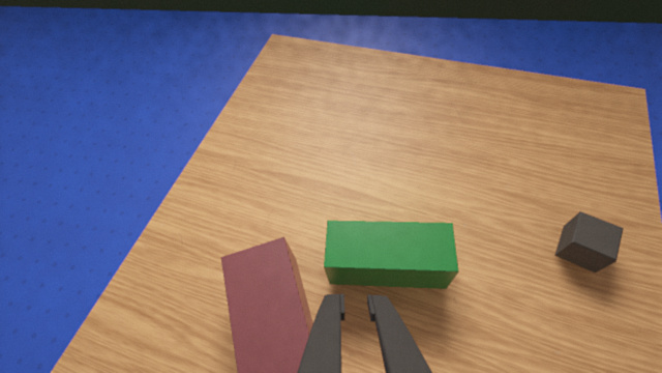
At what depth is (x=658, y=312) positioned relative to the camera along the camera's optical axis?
0.753ft

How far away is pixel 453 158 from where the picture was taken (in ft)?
1.00

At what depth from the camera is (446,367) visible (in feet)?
0.74

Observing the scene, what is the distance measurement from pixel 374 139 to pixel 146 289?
22.9 cm

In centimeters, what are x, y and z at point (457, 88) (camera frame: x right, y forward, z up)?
(12.7, 34.8, 9.8)

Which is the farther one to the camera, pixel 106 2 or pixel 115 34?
pixel 106 2

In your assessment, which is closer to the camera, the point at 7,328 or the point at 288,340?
the point at 288,340

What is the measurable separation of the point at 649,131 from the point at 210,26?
1.576 ft

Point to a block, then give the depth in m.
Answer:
(390,254), 0.224 m

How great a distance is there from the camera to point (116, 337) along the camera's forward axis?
25.3cm

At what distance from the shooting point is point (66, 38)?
1.509 feet

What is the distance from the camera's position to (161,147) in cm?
34.6

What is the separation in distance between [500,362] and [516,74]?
27.1 cm

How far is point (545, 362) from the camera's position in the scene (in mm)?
221

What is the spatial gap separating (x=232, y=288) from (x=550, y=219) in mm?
241

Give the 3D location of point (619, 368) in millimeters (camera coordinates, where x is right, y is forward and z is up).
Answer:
(179, 216, -113)

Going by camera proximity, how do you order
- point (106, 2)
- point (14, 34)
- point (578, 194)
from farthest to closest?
point (106, 2), point (14, 34), point (578, 194)

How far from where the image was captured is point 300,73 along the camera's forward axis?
1.250 feet
